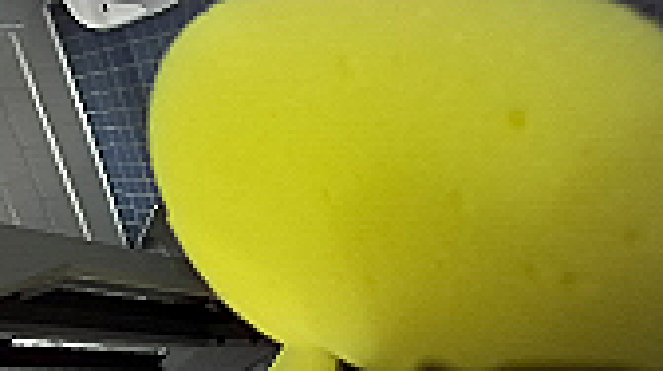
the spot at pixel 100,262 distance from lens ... 28.0 centimetres
